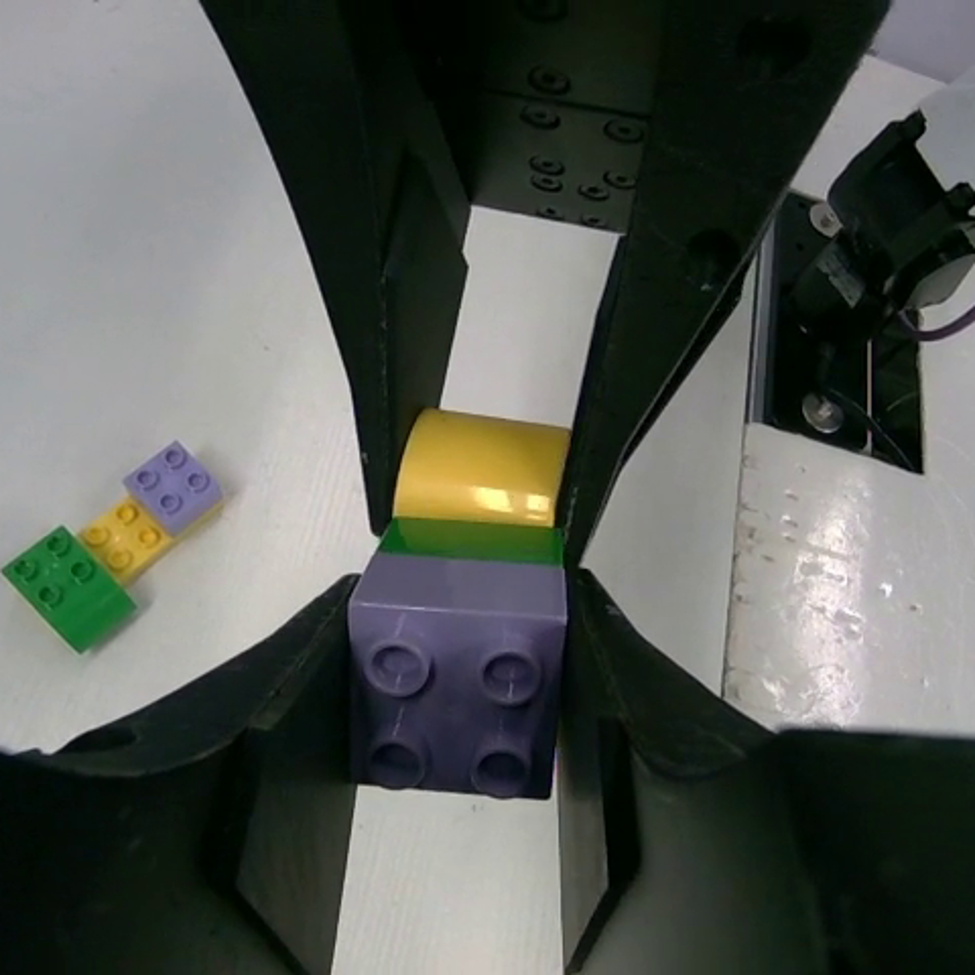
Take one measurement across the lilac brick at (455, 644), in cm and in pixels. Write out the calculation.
Physical size ≈ 3.5 cm
Endpoints: (445, 791), (461, 562)
Apparent size = √((461 − 445)² + (791 − 562)²) = 230 px
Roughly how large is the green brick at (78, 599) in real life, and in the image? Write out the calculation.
Physical size ≈ 5.1 cm
Endpoints: (30, 546), (110, 633)
Apparent size = √((110 − 30)² + (633 − 546)²) = 118 px
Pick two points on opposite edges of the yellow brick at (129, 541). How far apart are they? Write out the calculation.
Physical size ≈ 3.4 cm
Endpoints: (104, 513), (150, 565)
Apparent size = √((150 − 104)² + (565 − 513)²) = 69 px
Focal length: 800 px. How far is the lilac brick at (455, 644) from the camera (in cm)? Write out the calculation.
Depth = focal length × physical size ÷ apparent size = 800 × 3.5 ÷ 230 = 12.2 cm
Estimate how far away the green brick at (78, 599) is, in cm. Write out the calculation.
Depth = focal length × physical size ÷ apparent size = 800 × 5.1 ÷ 118 = 34.6 cm
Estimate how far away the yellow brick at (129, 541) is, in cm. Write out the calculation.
Depth = focal length × physical size ÷ apparent size = 800 × 3.4 ÷ 69 = 39.4 cm
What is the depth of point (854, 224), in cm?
44.4
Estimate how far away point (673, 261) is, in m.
0.12
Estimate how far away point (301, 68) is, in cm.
10.7
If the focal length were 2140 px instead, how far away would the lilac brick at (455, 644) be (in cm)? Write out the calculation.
Depth = focal length × physical size ÷ apparent size = 2140 × 3.5 ÷ 230 = 32.6 cm
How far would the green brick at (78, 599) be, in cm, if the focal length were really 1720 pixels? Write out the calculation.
Depth = focal length × physical size ÷ apparent size = 1720 × 5.1 ÷ 118 = 74.3 cm
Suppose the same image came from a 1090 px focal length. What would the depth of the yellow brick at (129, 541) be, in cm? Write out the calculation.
Depth = focal length × physical size ÷ apparent size = 1090 × 3.4 ÷ 69 = 53.7 cm
